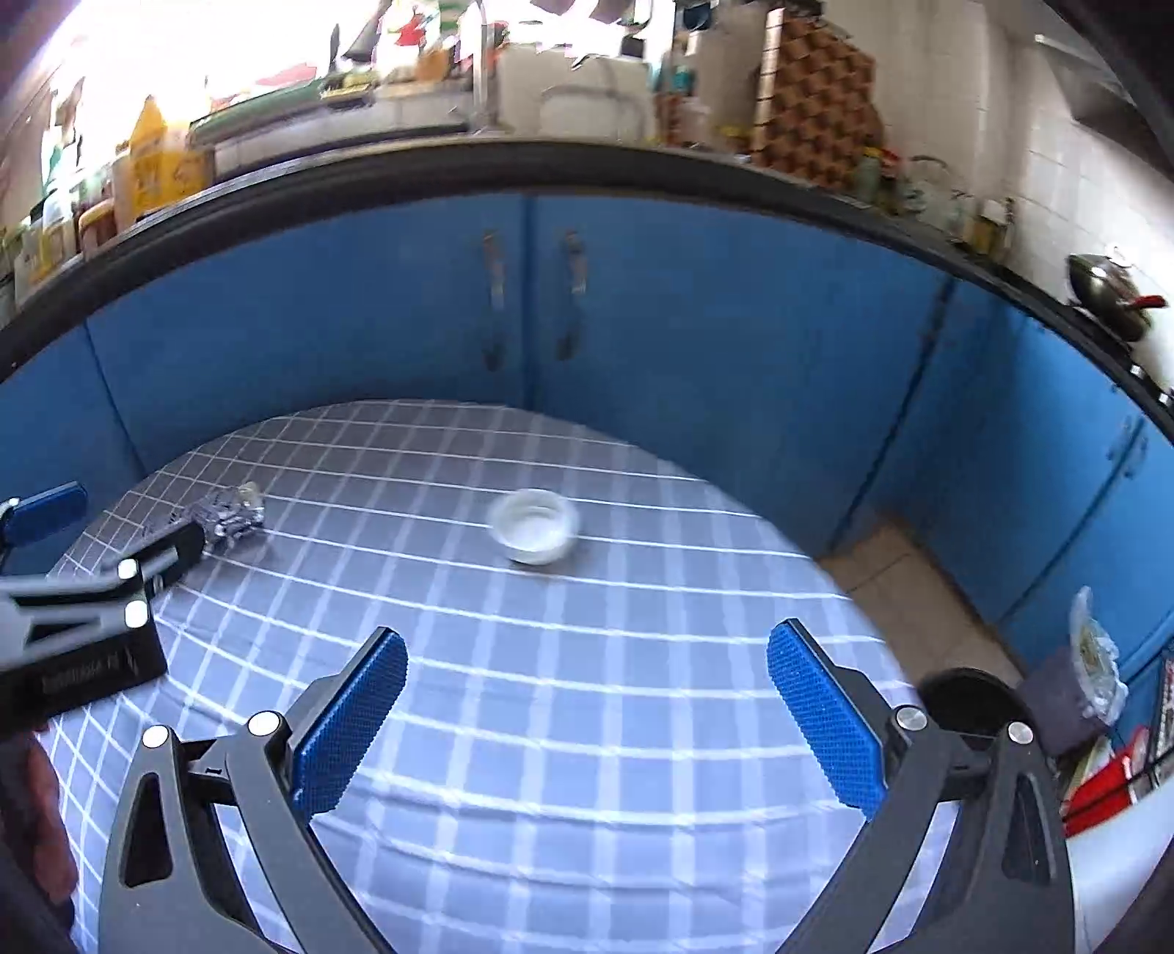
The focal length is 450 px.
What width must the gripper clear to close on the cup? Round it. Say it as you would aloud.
Four centimetres
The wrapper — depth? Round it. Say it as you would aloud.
Nineteen centimetres
